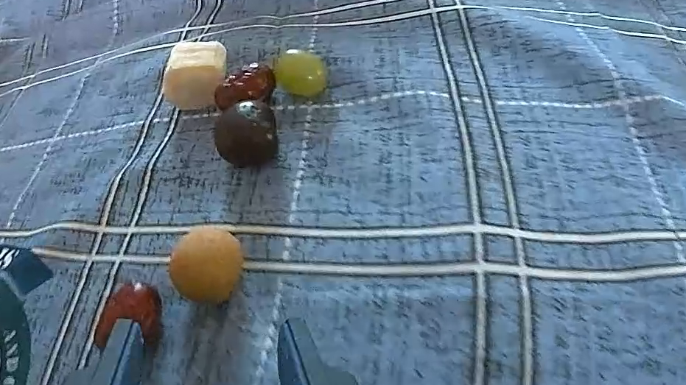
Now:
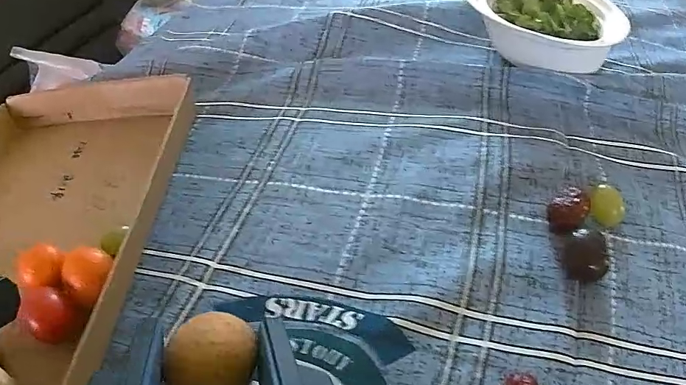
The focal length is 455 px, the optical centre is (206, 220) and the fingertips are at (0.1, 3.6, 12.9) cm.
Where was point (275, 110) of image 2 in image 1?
[12, 83]
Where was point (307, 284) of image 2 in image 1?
out of view
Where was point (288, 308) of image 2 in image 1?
out of view
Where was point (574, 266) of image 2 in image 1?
[227, 152]
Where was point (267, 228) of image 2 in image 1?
out of view
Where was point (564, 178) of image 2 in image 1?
[257, 60]
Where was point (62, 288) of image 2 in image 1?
out of view
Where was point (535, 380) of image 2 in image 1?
[154, 290]
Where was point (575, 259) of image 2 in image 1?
[223, 142]
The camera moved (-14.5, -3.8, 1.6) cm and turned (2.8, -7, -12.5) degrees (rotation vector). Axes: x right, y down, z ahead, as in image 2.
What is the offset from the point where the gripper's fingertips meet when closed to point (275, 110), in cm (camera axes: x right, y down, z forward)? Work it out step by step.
In image 1: (12, 83)
Lens distortion: too large to triangulate
Depth ≈ 34.5 cm
Right of the camera ≈ 5.3 cm
Down from the camera ≈ -8.6 cm
Offset = (right, down, depth) - fingertips = (5.3, -8.6, 34.5) - (0.1, 3.6, 12.9) = (5.2, -12.2, 21.6) cm
Between the fingers? no
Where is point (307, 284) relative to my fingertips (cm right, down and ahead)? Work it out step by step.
In image 1: out of view, so can't triangulate
Depth ≈ 23.0 cm
Right of the camera = (x - centre x) × depth / focal length = (307 - 206) × 23.0 / 455 = 5.1 cm
Down from the camera = (y - centre y) × depth / focal length = (284 - 220) × 23.0 / 455 = 3.2 cm
Offset = (right, down, depth) - fingertips = (5.1, 3.2, 23.0) - (0.1, 3.6, 12.9) = (5.0, -0.4, 10.1) cm
Between the fingers? no
